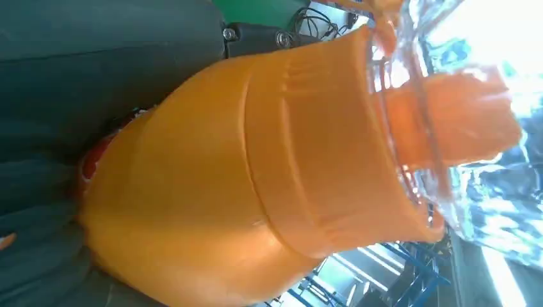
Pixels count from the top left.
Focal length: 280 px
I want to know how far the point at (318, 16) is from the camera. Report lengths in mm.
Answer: 681 mm
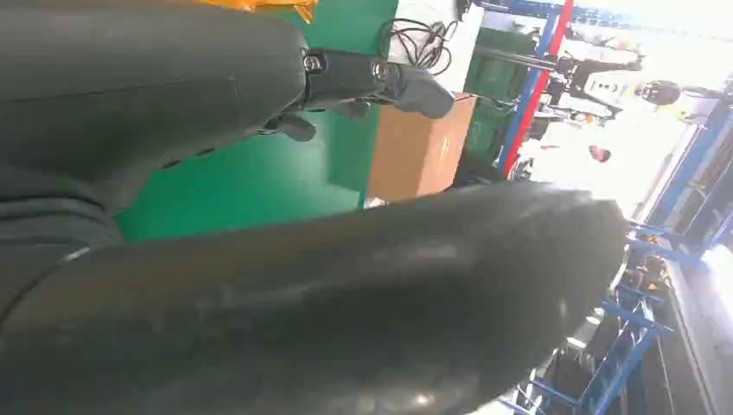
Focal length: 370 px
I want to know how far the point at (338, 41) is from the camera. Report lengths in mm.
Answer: 518 mm
